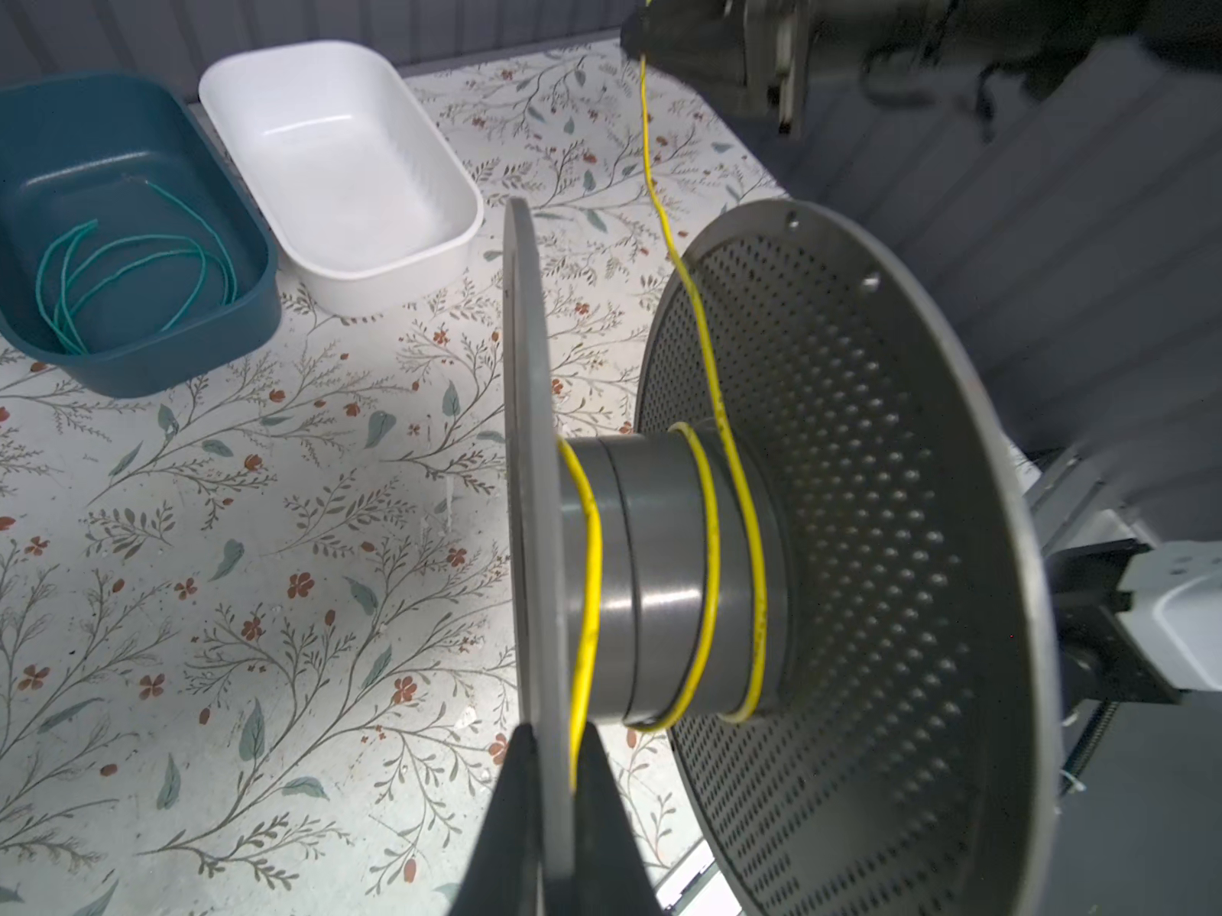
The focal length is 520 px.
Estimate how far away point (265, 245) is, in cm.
37.5
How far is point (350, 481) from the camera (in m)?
0.382
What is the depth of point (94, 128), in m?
0.417
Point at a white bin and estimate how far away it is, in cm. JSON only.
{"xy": [365, 192], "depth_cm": 48.9}
